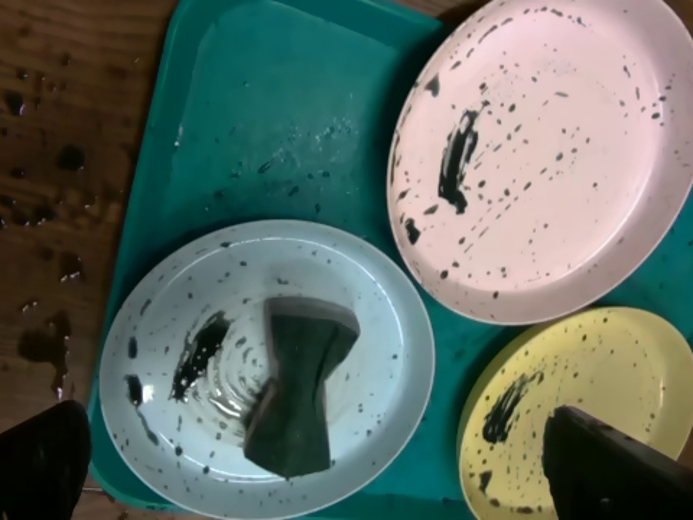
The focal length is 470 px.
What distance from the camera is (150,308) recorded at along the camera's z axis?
9.76 inches

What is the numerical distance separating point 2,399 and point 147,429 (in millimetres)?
79

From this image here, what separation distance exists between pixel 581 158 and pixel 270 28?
0.617ft

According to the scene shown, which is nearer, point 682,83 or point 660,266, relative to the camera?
point 682,83

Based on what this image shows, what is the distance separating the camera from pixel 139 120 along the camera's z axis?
227mm

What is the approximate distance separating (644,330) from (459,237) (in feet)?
0.542

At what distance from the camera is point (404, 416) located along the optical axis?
0.969 feet

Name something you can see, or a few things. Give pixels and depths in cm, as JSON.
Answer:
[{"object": "blue plate", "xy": [172, 332], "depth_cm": 25.5}]

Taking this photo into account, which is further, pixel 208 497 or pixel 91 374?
pixel 208 497

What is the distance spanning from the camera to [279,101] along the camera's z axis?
24.0 centimetres

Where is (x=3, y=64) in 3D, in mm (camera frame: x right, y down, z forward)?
(-159, -91, 206)

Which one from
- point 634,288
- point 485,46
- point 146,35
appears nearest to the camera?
point 146,35

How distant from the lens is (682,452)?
397mm

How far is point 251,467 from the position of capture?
29.1 cm

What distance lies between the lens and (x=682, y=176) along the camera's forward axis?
0.278 metres

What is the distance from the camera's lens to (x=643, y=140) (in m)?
0.278

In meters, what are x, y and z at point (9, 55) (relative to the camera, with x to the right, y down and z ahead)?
(-0.156, -0.094, 0.205)

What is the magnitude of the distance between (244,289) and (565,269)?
0.198 meters
